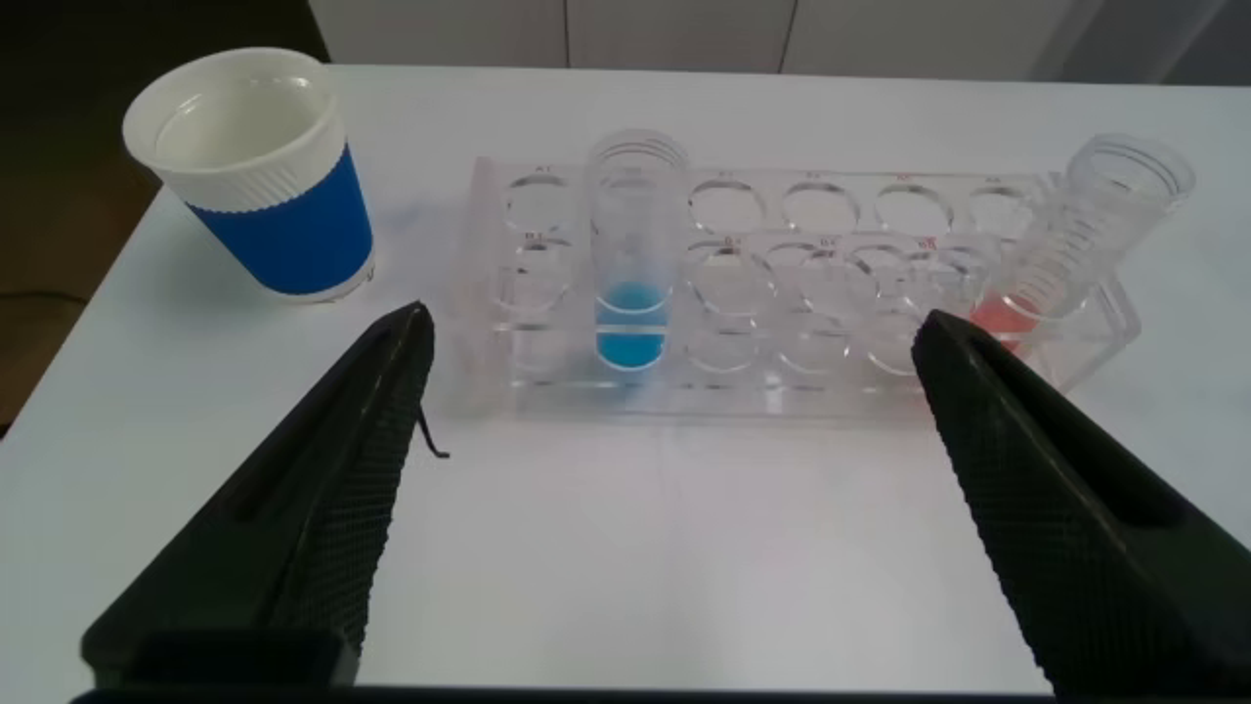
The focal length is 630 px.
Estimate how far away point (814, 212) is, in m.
0.25
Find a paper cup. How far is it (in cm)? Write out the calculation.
Location: (231, 126)
Endpoints: (210, 228), (335, 103)
Size in pixels = sqrt((335 - 210)^2 + (228 - 103)^2) = 177 px
Real size: about 7.1 cm
Distance from the camera = focal length * real size / size in pixels = 630 * 7.1 / 177 = 25.3 cm
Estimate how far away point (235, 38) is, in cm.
175.1
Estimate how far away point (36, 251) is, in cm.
133.0
